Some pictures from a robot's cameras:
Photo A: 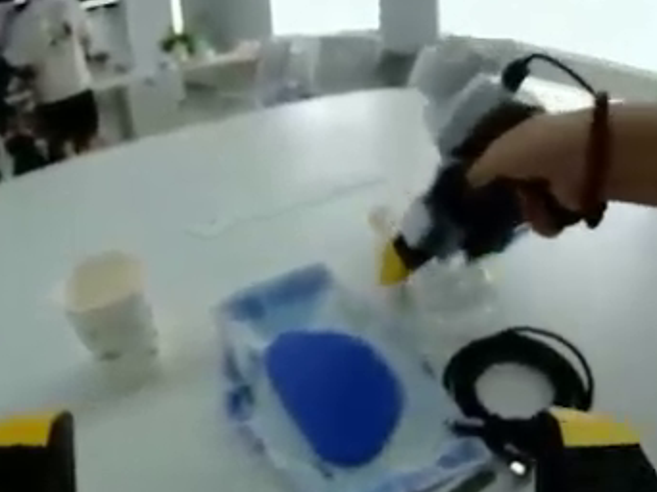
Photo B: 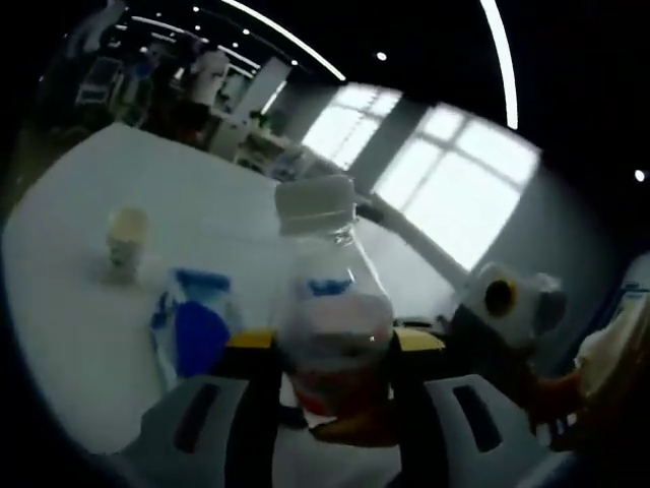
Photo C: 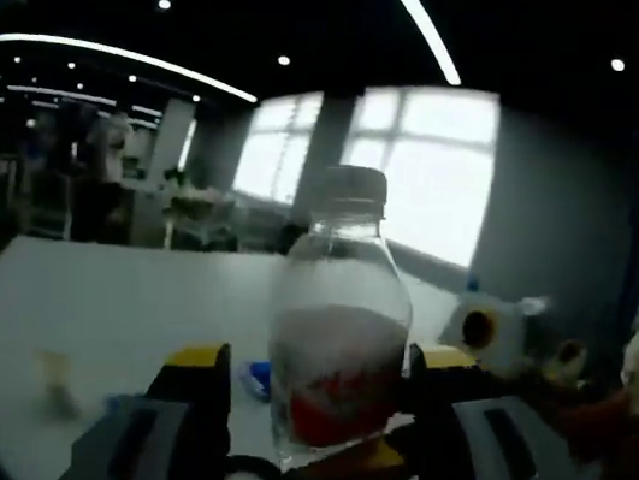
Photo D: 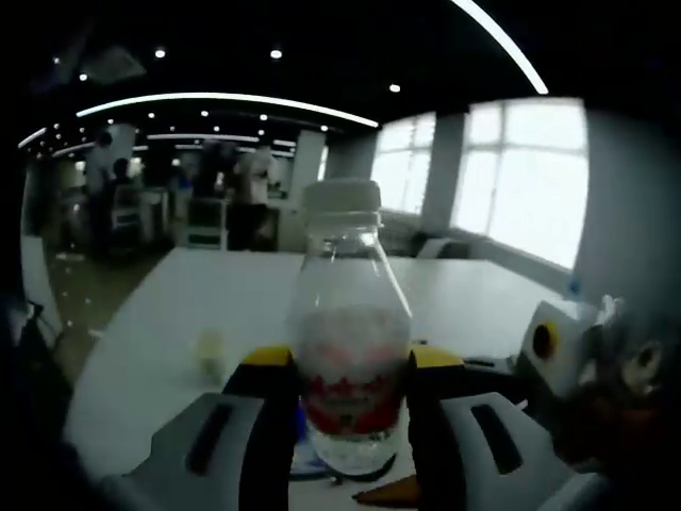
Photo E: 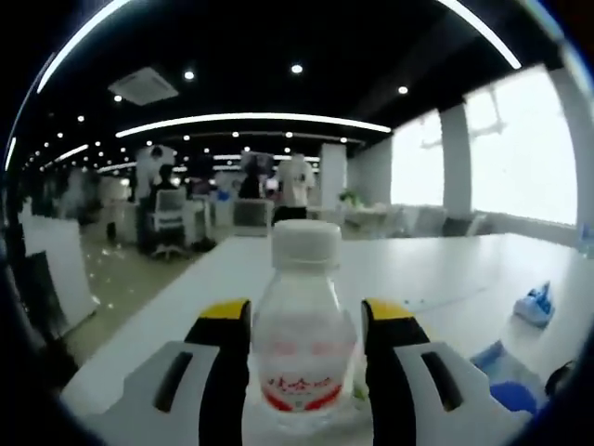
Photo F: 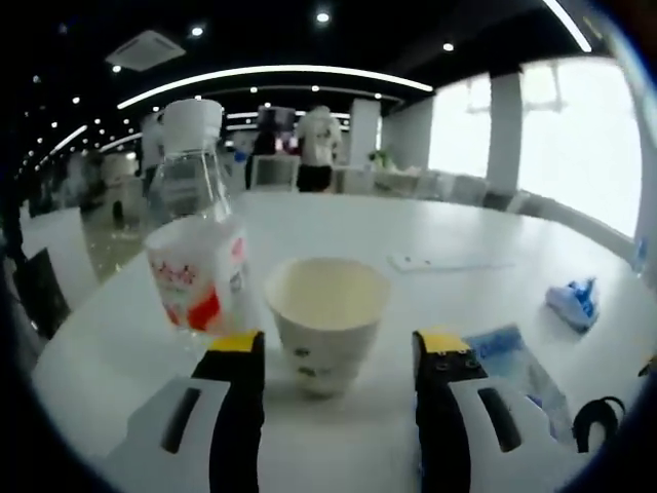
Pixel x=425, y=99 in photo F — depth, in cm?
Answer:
375 centimetres
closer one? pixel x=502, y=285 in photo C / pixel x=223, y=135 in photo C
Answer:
Pixel x=502, y=285 in photo C
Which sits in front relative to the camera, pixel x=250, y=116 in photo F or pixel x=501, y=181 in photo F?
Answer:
Pixel x=501, y=181 in photo F
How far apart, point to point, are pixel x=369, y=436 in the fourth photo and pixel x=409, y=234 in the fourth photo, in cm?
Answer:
263 centimetres
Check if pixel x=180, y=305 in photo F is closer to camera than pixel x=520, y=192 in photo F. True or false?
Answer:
True
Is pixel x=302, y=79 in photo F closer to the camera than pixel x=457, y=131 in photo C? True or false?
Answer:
False
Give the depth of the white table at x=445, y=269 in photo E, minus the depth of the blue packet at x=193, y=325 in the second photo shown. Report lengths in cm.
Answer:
25 centimetres
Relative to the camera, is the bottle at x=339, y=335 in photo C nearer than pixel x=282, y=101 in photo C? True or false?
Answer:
True
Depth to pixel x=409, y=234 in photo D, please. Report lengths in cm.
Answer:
261 centimetres
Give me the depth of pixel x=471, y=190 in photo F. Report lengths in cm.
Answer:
199 centimetres
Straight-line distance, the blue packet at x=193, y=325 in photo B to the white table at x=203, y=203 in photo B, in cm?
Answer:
37 centimetres
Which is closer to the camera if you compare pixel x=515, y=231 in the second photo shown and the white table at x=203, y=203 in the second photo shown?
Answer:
The white table at x=203, y=203 in the second photo shown
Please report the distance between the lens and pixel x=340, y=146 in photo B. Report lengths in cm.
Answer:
355 centimetres
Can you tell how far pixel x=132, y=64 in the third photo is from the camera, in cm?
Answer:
275 centimetres
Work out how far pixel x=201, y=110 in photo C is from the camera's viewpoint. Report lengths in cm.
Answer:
491 centimetres
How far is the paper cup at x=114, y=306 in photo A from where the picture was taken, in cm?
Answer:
23 centimetres
